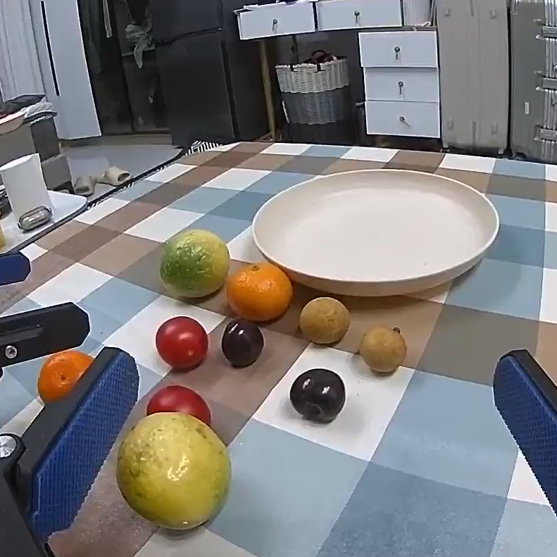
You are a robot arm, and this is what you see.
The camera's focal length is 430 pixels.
| the red tomato at column 180, row 340 z-depth | 23 centimetres |
| estimated width of the red tomato at column 180, row 340 | 3 centimetres |
| depth at the plate at column 356, row 232 | 36 centimetres |
